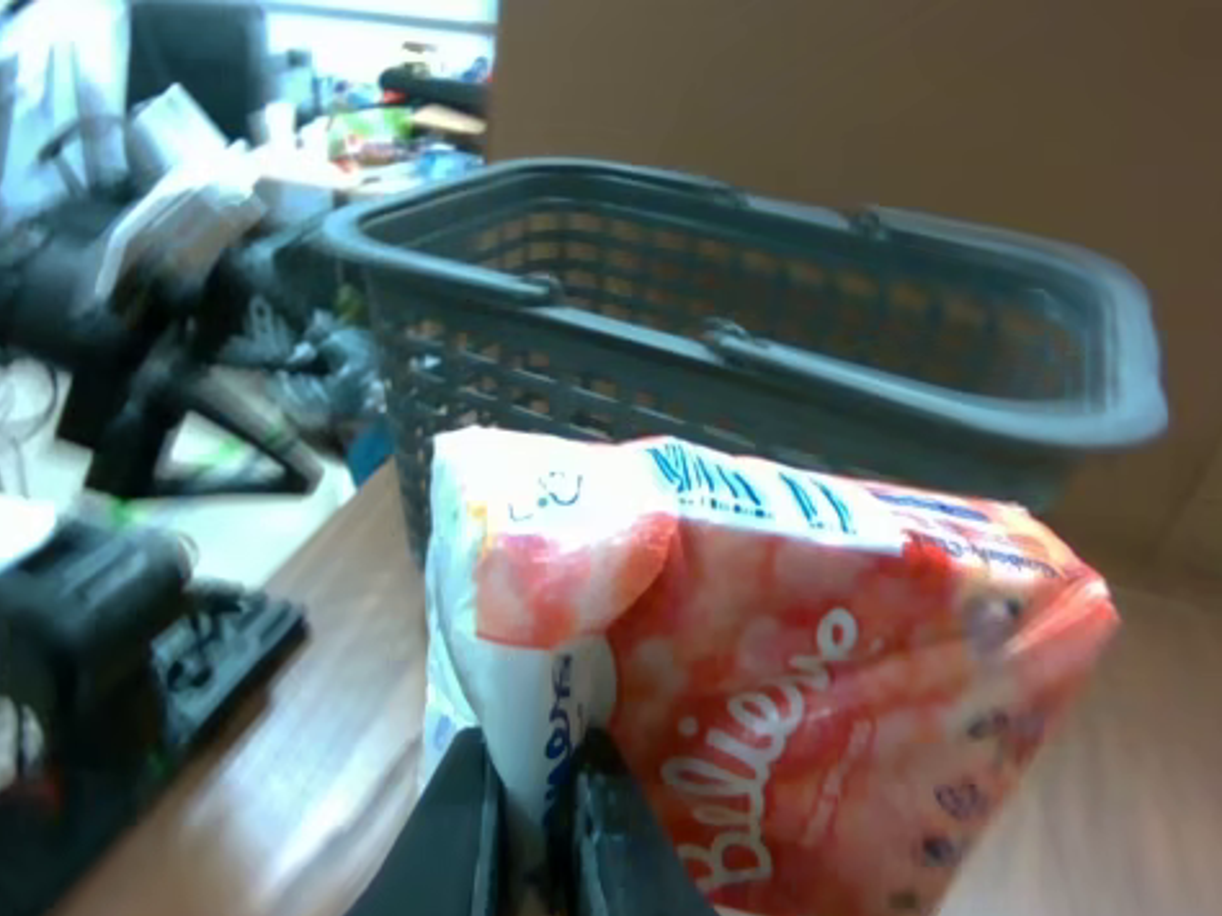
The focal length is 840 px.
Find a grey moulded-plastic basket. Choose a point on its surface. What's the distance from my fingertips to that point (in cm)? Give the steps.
Where the fingertips would meet: at (539, 768), depth ≈ 9.5 cm
Grey moulded-plastic basket: at (552, 321), depth ≈ 40.4 cm
Ahead = object depth − fingertip depth = 40.4 − 9.5 = 30.9 cm
Right of the fingertips ≈ 0.6 cm
Down from the fingertips ≈ -10.2 cm
Distance = √(ahead² + right² + down²) = √(30.9² + 0.6² + (-10.2)²) = 32.5 cm
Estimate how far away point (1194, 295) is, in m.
0.671
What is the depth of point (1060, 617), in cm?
9.9
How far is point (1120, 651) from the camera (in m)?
0.619
